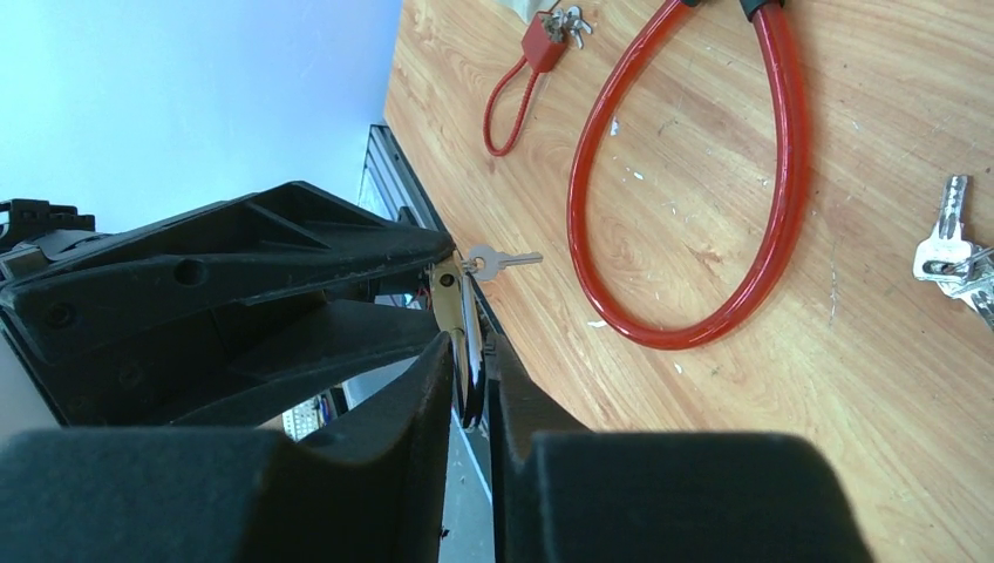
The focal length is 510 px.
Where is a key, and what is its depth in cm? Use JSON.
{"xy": [944, 251], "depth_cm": 19.1}
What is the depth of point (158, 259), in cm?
15.0
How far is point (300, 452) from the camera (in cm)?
4.1
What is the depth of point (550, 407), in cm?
9.0
